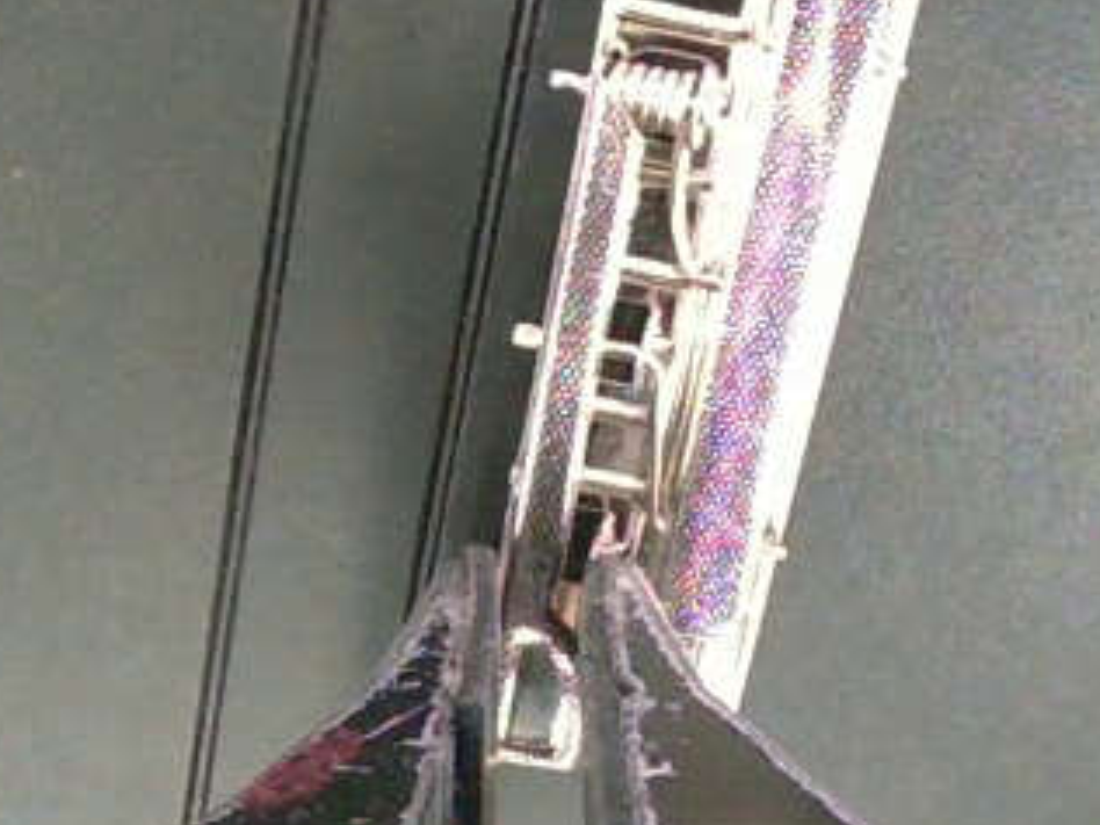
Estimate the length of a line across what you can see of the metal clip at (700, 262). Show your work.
True size ~ 2.6 cm
Edge pixels: (562, 229), (839, 296)
Size in the image = sqrt((839 - 562)**2 + (296 - 229)**2) = 285 px
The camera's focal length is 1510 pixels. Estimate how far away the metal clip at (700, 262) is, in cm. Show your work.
Depth = focal length * true size / size in the image = 1510 * 2.6 / 285 = 13.8 cm
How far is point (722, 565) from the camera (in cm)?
14.0
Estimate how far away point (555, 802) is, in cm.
12.5
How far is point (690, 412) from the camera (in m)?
0.137
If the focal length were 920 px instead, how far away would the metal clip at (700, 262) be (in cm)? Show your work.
Depth = focal length * true size / size in the image = 920 * 2.6 / 285 = 8.4 cm
